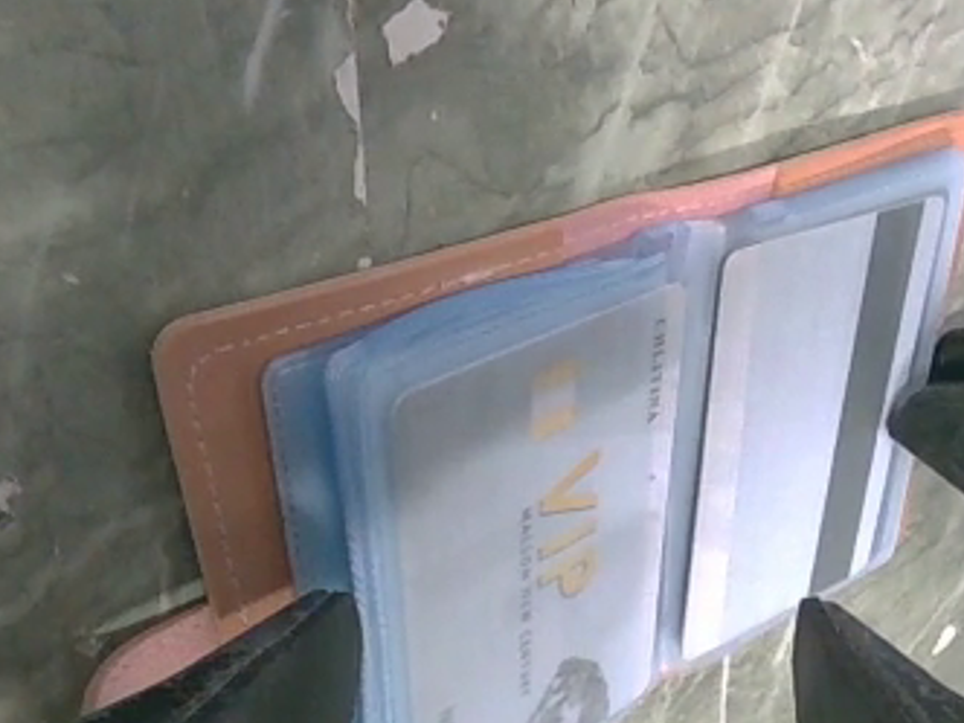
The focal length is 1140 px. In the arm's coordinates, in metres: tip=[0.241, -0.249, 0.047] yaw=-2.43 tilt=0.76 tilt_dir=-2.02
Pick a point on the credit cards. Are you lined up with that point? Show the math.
Credit cards: pixel (538, 567)
Where the gripper would land if lowered vertically: (501, 529)
Offset right in the picture ≈ 0.006 m
Offset up in the picture ≈ -0.011 m
Picture right, in the arm's axes = (cos(yaw), sin(yaw)) = (cos(-2.43), sin(-2.43)) = (-0.757, -0.653)
Picture up, in the arm's axes = (-sin(yaw), cos(yaw)) = (0.653, -0.757)
Move = offset right × picture right + offset up × picture up = 0.006 × (-0.757, -0.653) + (-0.011) × (0.653, -0.757) = (-0.012, 0.004) m
Target = tip + move = (0.241, -0.249) + (-0.012, 0.004) = (0.229, -0.245) m
Distance to move = √((-0.012)² + 0.004²) = 0.013 m
Lined up (within 0.02 m)? 0.013 < 0.02, so yes
